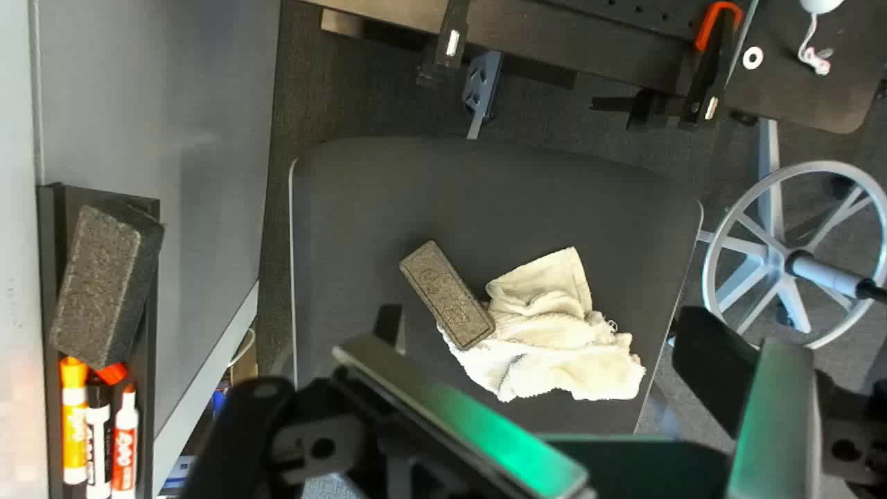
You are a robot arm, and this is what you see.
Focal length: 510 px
1. I'd like the distance from the camera to the ledge eraser located at 104,284. [cm] Round it. Spell it out.
Thirty-eight centimetres.
2. I'd like the distance from the camera to the seat eraser located at 450,294. [cm] Round it. Spell it out.
Fifty-nine centimetres.
3. I'd like the distance from the camera to the white cloth. [cm] Round it. Spell it out.
Sixty-two centimetres.
4. Teleop here, how wide is the seat eraser located at 450,294 so I can set the jaws? [cm] Round it. Spell it out.
Five centimetres.
5. How much does the seat eraser located at 450,294 measure along its longest side? [cm] Round it. Spell it out.
Thirteen centimetres.
